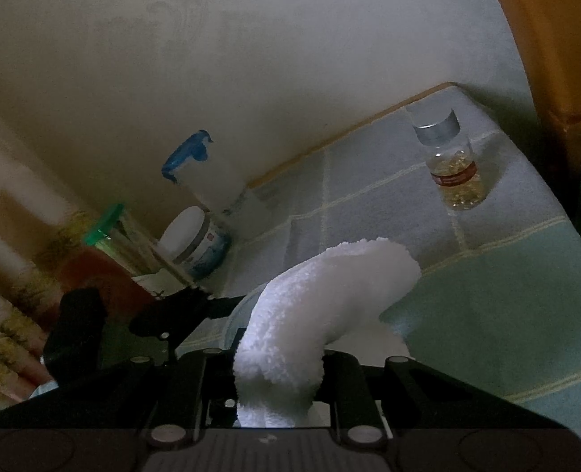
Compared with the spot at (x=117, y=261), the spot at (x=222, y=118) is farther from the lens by 7.6in.
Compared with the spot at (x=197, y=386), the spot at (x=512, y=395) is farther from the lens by 3.4in.
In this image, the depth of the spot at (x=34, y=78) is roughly 19.6in.
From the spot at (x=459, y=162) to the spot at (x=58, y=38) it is 27.3in.
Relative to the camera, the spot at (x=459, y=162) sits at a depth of 10.0in.
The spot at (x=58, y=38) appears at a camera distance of 17.6in.
